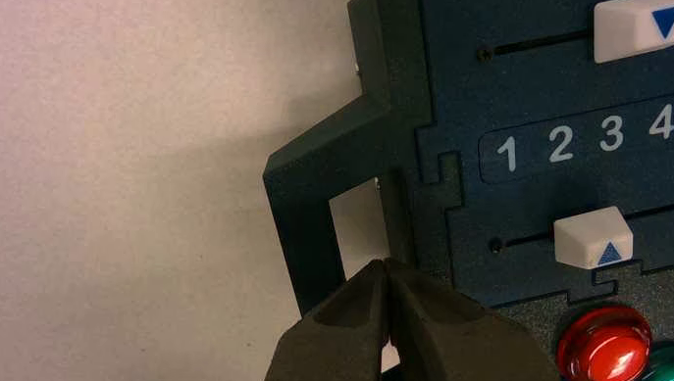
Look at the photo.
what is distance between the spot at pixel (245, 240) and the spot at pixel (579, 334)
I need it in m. 0.123 metres
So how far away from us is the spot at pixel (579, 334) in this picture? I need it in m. 0.131 metres
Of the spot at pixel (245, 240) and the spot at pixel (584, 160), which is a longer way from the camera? the spot at pixel (245, 240)
